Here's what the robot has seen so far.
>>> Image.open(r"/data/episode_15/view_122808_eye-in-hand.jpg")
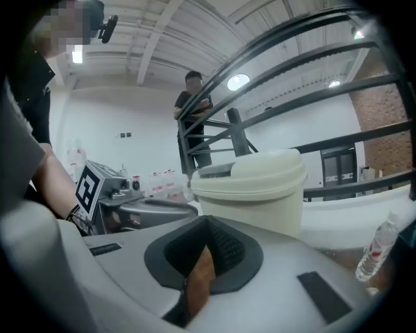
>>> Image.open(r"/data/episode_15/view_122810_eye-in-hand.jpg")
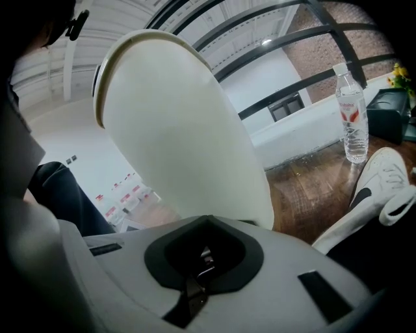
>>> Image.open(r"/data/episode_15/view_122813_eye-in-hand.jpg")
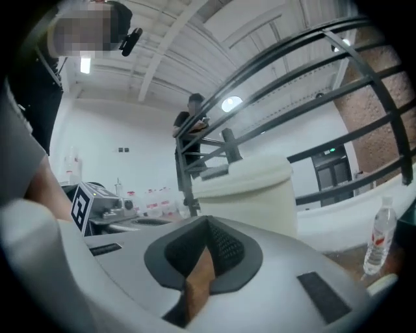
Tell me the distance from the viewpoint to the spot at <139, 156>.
About 6.6 ft.
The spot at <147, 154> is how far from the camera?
About 7.0 ft.
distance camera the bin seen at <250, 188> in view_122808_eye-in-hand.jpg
About 0.4 ft.
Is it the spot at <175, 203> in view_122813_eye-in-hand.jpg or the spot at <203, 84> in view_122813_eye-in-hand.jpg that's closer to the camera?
The spot at <175, 203> in view_122813_eye-in-hand.jpg.
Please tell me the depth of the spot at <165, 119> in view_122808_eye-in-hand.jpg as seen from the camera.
About 7.8 ft.
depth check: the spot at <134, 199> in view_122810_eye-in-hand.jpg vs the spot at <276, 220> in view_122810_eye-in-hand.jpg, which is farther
The spot at <134, 199> in view_122810_eye-in-hand.jpg.
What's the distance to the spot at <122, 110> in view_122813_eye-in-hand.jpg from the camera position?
About 6.4 ft.
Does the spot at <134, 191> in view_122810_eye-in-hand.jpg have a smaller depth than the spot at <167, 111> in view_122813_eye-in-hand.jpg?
Yes.
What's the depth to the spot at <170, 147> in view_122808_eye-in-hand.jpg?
About 7.6 ft.
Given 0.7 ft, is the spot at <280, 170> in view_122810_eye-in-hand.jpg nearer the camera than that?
No.
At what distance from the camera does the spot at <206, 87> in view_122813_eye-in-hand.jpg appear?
About 9.0 ft.
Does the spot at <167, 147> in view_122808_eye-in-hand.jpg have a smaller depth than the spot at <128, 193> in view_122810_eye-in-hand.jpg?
No.
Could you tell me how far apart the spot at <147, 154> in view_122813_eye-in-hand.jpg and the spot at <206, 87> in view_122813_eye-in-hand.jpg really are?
About 9.1 ft.
